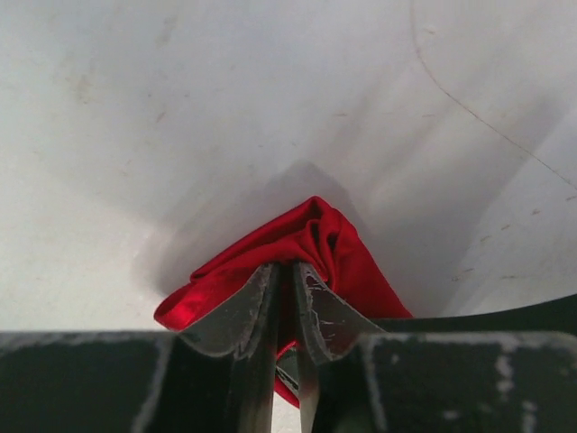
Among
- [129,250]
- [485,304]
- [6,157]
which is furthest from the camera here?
[485,304]

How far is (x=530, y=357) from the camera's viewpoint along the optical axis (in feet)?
0.11

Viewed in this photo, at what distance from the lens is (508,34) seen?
134 mm

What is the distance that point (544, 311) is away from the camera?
0.14 metres

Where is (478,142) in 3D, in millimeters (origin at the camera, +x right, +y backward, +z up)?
(75, -153, 29)

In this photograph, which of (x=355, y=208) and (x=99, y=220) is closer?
(x=99, y=220)

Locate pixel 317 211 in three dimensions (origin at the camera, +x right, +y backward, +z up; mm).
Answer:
(11, -147, 2)

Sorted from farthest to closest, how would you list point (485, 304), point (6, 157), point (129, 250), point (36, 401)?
point (485, 304), point (129, 250), point (6, 157), point (36, 401)

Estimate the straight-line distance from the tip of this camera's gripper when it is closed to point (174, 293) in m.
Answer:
0.04

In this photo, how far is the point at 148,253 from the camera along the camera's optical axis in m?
0.14

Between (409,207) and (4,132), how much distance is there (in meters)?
0.14

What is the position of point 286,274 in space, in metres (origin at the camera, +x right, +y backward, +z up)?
(-0.001, -0.143, -0.021)

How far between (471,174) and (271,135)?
87mm

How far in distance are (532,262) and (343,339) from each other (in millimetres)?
168

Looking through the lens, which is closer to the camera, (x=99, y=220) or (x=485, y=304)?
(x=99, y=220)

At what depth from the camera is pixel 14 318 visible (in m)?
0.14

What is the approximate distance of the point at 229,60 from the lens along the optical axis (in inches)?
4.57

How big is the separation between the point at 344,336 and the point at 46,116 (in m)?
0.10

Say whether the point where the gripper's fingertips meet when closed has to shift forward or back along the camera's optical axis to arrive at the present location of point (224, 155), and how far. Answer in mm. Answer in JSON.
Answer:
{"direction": "back", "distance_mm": 19}

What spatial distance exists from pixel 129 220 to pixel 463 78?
128 mm

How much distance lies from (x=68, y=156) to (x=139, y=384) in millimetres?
108

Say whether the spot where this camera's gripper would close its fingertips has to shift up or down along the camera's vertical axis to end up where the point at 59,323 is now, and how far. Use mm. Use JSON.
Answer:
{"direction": "down", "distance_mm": 22}

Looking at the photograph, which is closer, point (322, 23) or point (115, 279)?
point (322, 23)

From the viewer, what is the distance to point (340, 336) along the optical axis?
0.07 metres

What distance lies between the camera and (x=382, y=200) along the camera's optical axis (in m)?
0.15

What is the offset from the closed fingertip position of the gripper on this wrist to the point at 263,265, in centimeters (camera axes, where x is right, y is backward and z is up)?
(-0.6, 1.9, 0.2)

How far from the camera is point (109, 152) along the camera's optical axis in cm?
12.0
